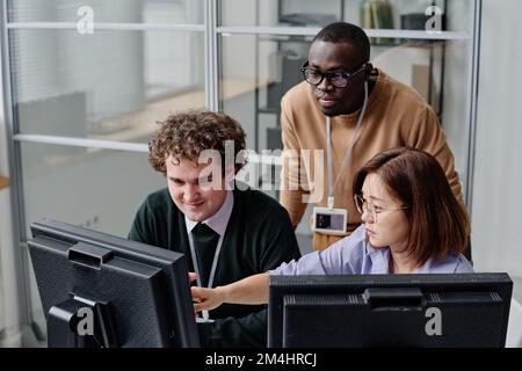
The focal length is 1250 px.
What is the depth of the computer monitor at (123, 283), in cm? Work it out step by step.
Endpoints: (36, 283), (188, 283)
Actual size ≈ 27.2 cm
Size in the image = 188 - 36 = 152 px
Depth = focal length * actual size / size in the image = 1250 * 27.2 / 152 = 223.7 cm
